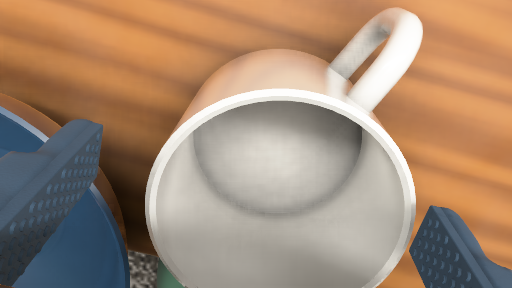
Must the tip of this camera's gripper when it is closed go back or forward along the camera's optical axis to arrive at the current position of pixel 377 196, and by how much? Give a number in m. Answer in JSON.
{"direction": "forward", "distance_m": 0.047}

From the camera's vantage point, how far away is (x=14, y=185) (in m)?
0.102

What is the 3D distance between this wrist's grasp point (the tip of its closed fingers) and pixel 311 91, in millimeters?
37

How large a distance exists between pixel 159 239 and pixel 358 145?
11.6cm

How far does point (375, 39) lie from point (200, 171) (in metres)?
0.112

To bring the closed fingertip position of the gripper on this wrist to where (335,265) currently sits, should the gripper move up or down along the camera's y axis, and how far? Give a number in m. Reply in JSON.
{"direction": "down", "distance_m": 0.038}

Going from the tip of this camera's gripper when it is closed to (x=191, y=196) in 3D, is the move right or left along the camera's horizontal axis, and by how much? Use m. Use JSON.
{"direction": "left", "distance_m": 0.034}

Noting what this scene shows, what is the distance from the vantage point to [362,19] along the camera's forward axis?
0.704 ft

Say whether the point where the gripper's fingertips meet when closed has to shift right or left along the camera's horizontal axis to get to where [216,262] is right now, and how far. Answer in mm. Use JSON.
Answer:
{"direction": "left", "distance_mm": 20}

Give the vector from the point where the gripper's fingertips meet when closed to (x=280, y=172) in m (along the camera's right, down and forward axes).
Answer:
(0.011, 0.000, 0.090)

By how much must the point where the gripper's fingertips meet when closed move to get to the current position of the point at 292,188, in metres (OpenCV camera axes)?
(0.017, 0.009, 0.093)

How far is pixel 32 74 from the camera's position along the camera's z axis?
231 millimetres

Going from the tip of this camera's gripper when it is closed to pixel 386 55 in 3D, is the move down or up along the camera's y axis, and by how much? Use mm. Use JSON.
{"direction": "up", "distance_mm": 46}

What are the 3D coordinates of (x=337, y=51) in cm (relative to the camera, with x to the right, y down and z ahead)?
(4.0, -4.6, 22.1)

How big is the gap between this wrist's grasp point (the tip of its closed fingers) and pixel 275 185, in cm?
9.4

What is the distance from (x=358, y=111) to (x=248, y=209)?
119 millimetres

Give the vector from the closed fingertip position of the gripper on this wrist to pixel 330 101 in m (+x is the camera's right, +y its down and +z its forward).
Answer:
(0.022, -0.030, -0.005)

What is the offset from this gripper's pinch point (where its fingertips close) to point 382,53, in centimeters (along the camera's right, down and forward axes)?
(4.1, -4.7, 0.2)

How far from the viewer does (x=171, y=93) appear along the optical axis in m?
0.232

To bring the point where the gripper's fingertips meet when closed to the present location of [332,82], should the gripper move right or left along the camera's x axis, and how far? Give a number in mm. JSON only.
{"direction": "right", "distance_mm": 27}
